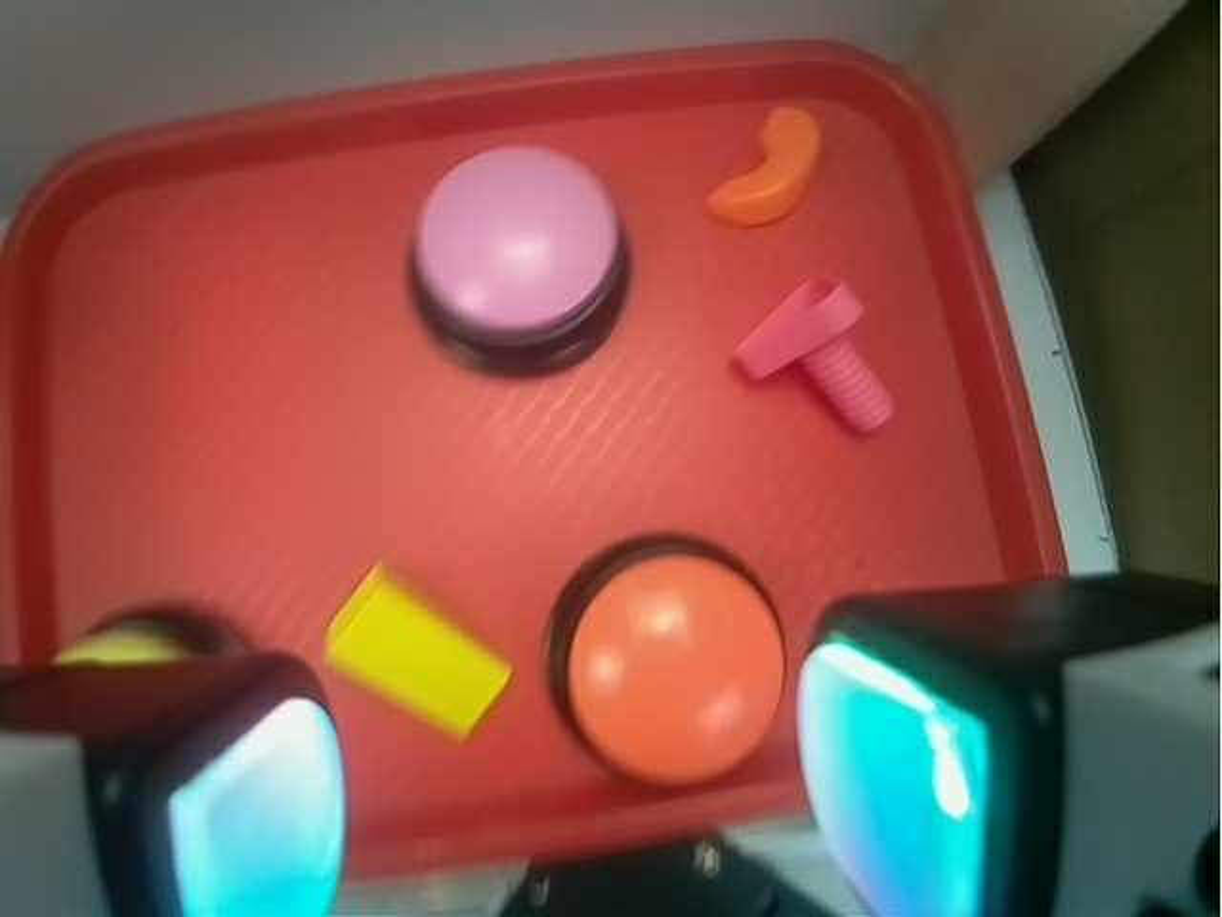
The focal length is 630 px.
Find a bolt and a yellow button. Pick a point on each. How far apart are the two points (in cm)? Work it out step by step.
Bolt: at (820, 348), depth ≈ 23.3 cm
Yellow button: at (121, 640), depth ≈ 20.6 cm
Gap in the image plane ≈ 26.8 cm
Depth gap = 23.3 - 20.6 = 2.7 cm
Total distance = √(gap in the image plane² + depth gap²) = √(26.8² + 2.7²) = 26.9 cm
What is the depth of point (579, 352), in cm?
24.8
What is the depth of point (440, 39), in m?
0.240
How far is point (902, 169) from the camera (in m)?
0.275
